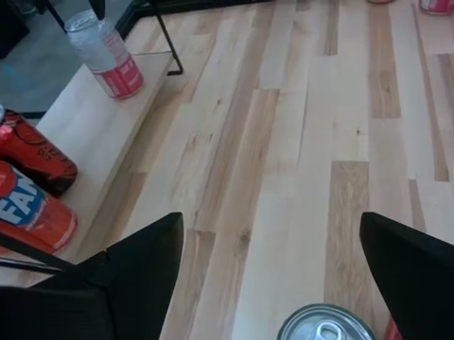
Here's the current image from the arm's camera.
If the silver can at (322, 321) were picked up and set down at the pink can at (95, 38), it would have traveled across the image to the left.
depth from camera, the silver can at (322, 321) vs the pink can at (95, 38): closer
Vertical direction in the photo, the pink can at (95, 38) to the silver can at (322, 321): down.
